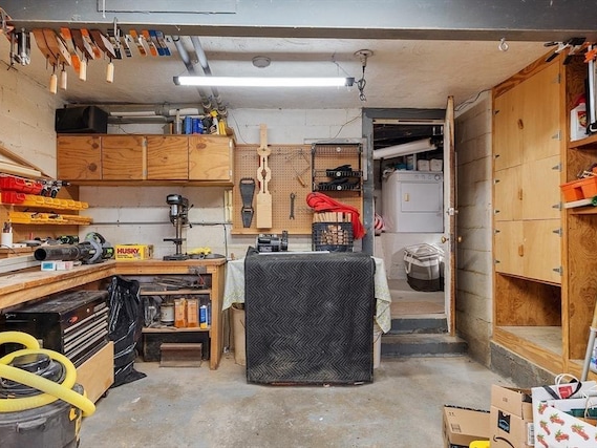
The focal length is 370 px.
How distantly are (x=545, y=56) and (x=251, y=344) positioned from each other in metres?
3.06

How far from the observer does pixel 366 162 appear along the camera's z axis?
3.93 meters

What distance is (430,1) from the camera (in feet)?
6.01

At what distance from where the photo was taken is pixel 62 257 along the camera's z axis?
101 inches

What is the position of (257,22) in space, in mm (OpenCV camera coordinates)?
(-199, -974, 1774)

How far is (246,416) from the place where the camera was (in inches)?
95.7

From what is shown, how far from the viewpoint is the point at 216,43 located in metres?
2.51

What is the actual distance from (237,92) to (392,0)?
6.21ft

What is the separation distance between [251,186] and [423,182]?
3134 millimetres

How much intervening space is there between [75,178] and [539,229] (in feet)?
12.9

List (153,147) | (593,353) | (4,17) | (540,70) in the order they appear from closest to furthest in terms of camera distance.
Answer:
(4,17) → (593,353) → (540,70) → (153,147)

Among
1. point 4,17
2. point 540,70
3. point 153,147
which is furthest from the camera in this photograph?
point 153,147

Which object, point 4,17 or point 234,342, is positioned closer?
point 4,17

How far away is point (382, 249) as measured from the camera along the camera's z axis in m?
6.39

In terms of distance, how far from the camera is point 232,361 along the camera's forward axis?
11.1 ft

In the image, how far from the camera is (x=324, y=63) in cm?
285

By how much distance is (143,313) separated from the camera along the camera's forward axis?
322 centimetres

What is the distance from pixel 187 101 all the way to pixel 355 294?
2.48 m

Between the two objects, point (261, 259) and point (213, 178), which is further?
point (213, 178)

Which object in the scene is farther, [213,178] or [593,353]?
[213,178]

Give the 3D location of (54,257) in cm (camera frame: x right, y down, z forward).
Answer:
(-171, 23, 251)

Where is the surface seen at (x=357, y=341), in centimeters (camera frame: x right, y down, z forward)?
(45, 91, 287)

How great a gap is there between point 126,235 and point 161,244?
1.25ft
